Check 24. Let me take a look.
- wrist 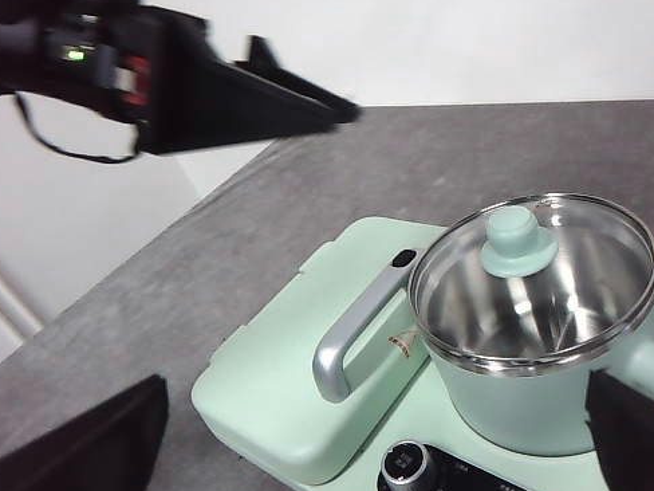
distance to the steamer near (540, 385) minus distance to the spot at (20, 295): -45.5 inches
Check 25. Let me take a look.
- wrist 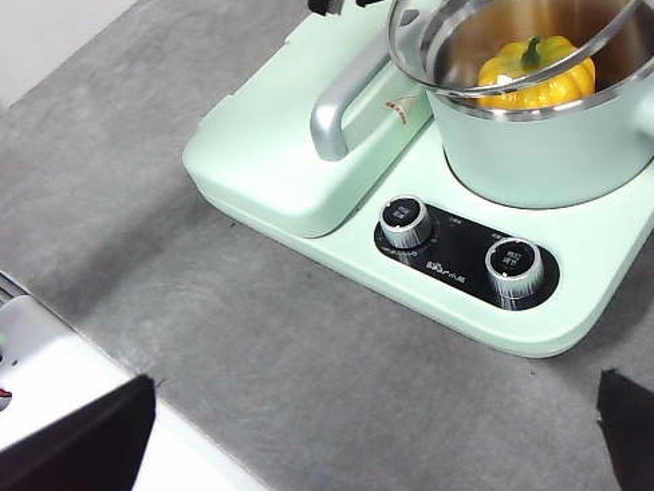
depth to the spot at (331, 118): 16.7 inches
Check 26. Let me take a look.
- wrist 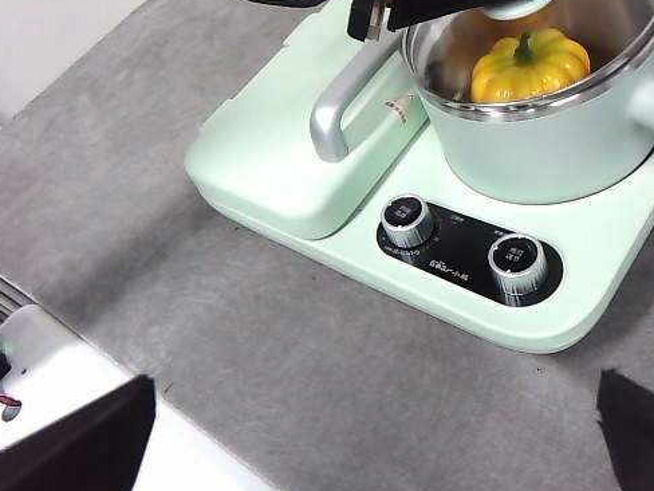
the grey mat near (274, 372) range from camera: 18.1 inches
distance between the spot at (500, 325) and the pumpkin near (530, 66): 6.8 inches
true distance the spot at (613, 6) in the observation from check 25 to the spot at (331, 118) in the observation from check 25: 7.8 inches
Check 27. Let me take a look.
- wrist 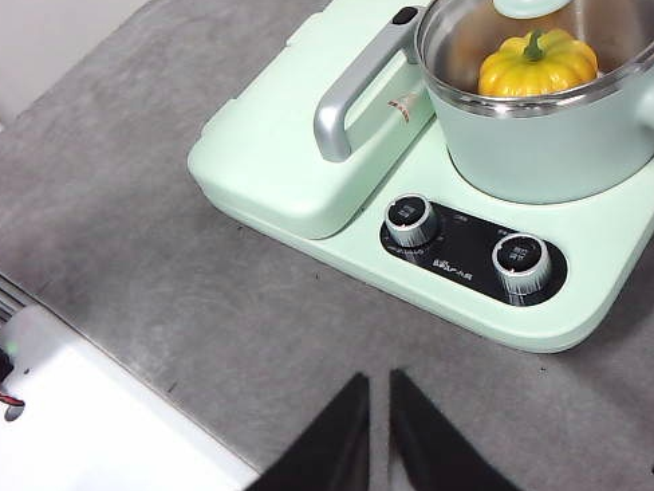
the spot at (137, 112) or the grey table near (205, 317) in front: the grey table near (205, 317)
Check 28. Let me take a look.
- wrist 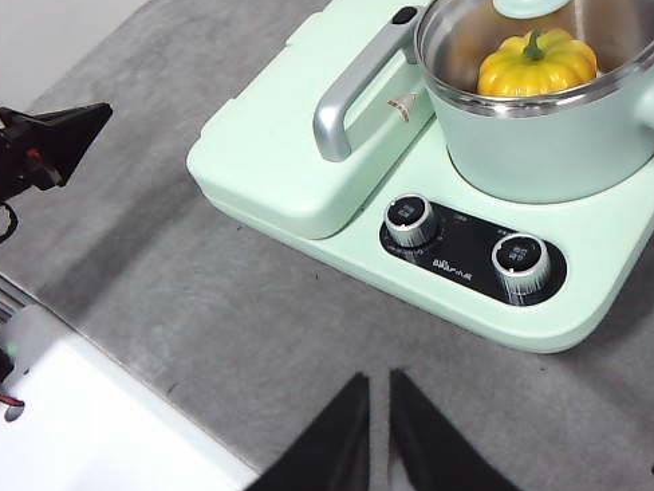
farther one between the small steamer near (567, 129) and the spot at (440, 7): the spot at (440, 7)
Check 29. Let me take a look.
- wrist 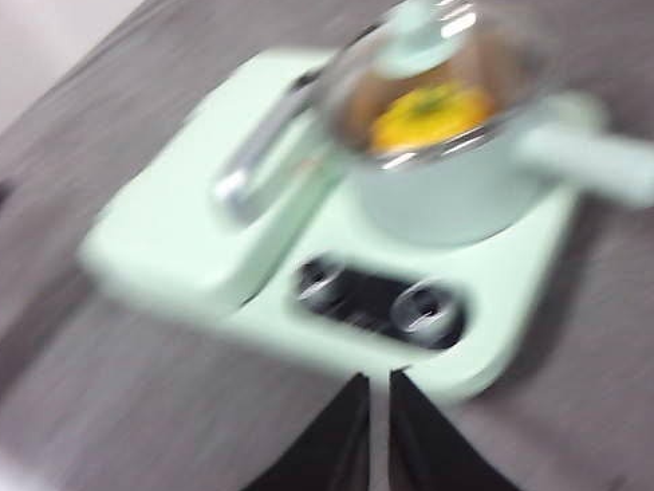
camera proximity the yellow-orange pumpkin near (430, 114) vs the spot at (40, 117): the yellow-orange pumpkin near (430, 114)
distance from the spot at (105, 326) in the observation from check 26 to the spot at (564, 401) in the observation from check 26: 15.5 inches
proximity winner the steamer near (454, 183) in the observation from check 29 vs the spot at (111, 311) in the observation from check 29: the steamer near (454, 183) in the observation from check 29
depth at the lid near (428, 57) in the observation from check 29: 14.6 inches
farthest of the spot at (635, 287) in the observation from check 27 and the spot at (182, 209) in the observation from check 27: the spot at (182, 209) in the observation from check 27
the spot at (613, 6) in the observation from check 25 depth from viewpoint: 14.9 inches
